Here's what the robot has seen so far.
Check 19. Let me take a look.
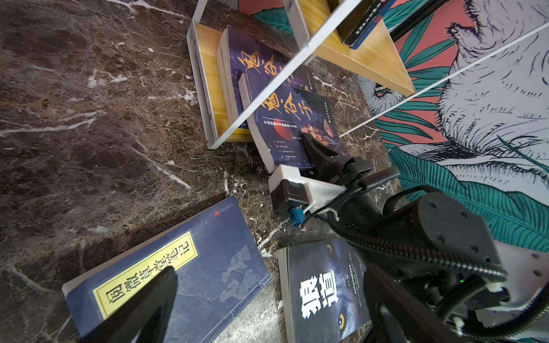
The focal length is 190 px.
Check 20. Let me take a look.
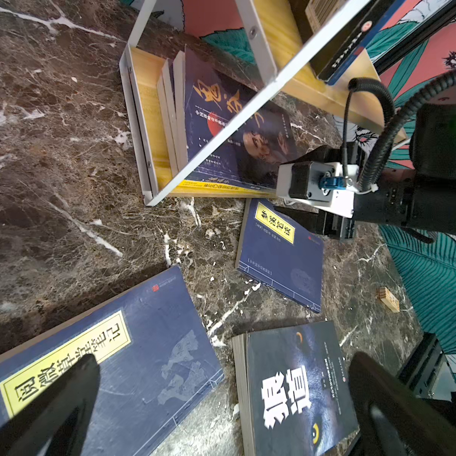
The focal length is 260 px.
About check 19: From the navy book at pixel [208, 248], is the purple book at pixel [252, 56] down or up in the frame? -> up
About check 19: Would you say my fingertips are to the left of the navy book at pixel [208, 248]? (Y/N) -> N
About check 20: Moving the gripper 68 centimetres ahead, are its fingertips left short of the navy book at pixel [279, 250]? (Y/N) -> N
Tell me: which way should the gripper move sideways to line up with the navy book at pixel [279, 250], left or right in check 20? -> right
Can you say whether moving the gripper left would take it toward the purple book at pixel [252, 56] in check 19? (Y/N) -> Y
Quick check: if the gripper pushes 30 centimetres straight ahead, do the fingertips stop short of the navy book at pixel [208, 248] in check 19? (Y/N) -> N
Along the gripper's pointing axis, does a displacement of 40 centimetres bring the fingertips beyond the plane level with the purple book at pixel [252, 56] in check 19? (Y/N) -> Y
